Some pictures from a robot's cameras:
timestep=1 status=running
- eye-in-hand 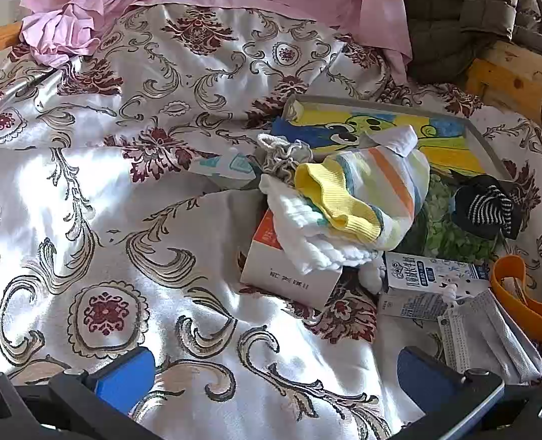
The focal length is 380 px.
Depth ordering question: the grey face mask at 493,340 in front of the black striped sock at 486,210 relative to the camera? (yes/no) yes
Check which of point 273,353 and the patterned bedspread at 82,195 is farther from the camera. the patterned bedspread at 82,195
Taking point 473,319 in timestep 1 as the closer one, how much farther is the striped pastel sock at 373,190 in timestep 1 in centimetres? 7.7 centimetres
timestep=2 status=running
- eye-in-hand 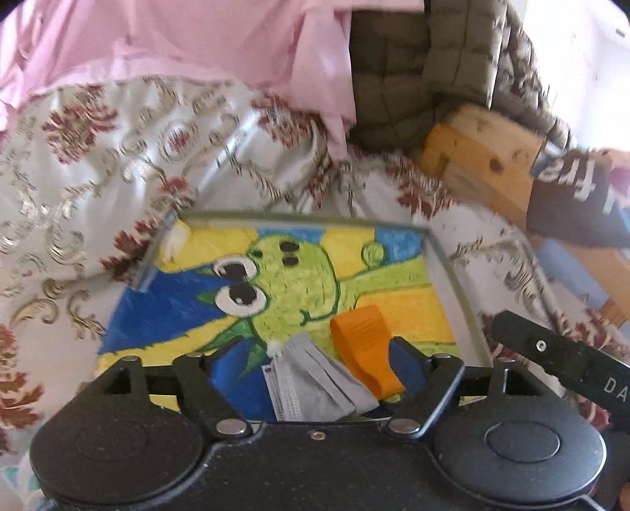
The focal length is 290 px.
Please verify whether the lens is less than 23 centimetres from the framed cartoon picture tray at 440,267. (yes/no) no
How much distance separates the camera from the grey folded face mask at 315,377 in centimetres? 20.8 centimetres
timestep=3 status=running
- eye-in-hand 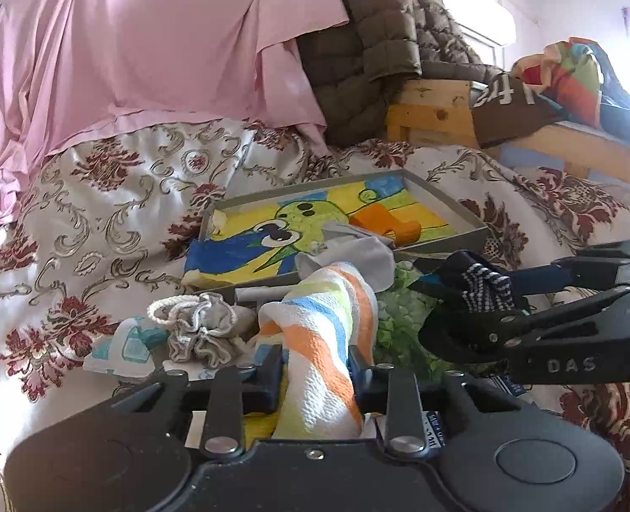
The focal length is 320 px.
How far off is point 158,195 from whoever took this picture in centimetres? 50.3 centimetres
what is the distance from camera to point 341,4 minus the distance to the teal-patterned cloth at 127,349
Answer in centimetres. 43.6 centimetres
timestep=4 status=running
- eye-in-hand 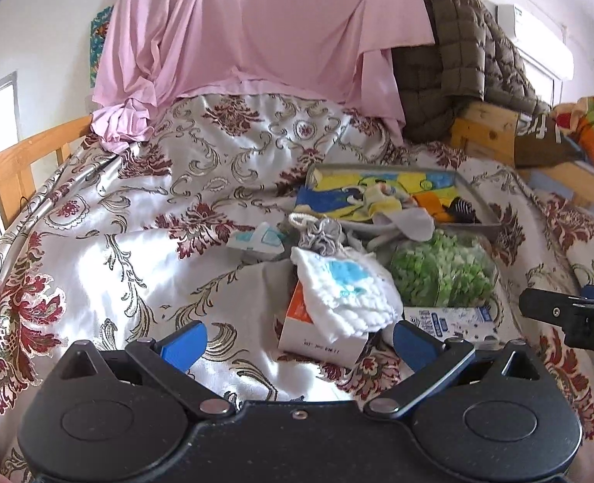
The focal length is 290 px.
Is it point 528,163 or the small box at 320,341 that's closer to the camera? the small box at 320,341
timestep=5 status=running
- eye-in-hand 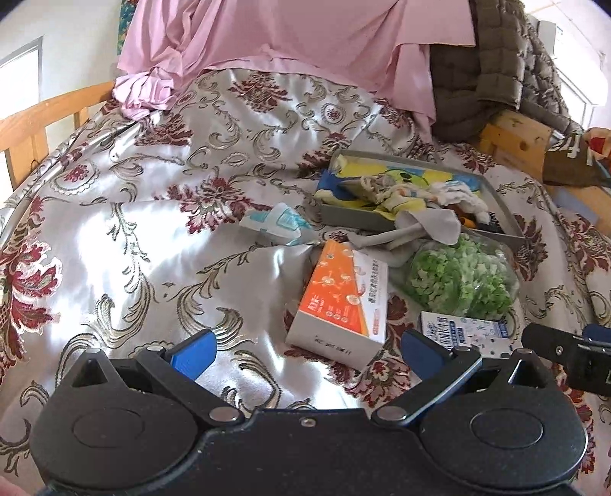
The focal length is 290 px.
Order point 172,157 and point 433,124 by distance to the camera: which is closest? point 172,157
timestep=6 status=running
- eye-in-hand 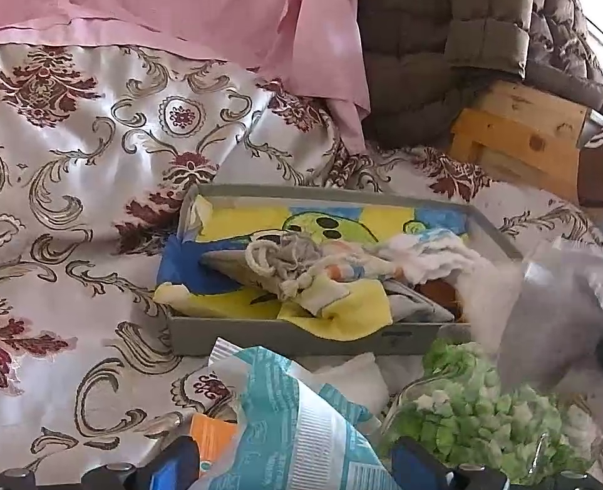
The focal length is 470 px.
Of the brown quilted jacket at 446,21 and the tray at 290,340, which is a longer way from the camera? the brown quilted jacket
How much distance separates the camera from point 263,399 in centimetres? 13.5 centimetres
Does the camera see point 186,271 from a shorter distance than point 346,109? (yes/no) yes
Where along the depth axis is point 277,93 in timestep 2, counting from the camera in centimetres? 52.1 centimetres
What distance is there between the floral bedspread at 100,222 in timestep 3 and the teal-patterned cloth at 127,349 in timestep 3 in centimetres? 34.4 centimetres
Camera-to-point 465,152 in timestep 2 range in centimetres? 46.8 centimetres
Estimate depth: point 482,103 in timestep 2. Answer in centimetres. 38.5 centimetres
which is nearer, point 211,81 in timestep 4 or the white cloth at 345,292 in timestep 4 the white cloth at 345,292 in timestep 4
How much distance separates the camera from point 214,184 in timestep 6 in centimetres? 53.2 centimetres
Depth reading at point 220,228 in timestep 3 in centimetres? 49.0 centimetres
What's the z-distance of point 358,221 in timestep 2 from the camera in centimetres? 39.3 centimetres
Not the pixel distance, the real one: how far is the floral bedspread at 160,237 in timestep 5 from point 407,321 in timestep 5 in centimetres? 28.3 centimetres
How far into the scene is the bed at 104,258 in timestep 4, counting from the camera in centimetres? 25.4 centimetres
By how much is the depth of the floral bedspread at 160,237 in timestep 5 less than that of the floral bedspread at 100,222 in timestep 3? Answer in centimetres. 15.5 centimetres
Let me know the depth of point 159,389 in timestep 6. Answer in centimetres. 28.4 centimetres
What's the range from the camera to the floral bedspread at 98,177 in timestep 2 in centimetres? 30.9 centimetres
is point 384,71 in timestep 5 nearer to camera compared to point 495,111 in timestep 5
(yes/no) no
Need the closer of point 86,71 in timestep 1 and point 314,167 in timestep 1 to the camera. point 314,167 in timestep 1
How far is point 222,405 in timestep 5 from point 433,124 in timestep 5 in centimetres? 92.4 centimetres
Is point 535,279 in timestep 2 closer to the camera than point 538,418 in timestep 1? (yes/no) no
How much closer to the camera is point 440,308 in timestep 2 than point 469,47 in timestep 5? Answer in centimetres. 24.2 centimetres
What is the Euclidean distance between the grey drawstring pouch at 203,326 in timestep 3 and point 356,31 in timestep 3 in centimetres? 80.5 centimetres
